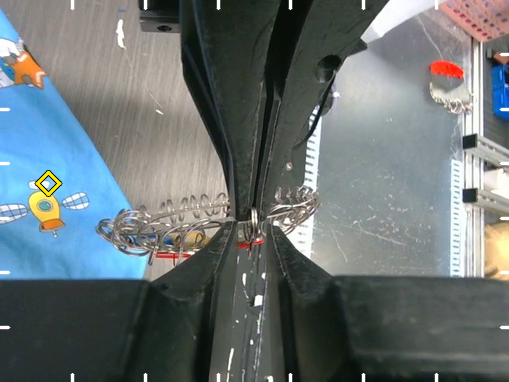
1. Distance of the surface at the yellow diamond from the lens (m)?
Looks like 0.278 m.
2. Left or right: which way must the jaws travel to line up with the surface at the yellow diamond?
I'm going with left.
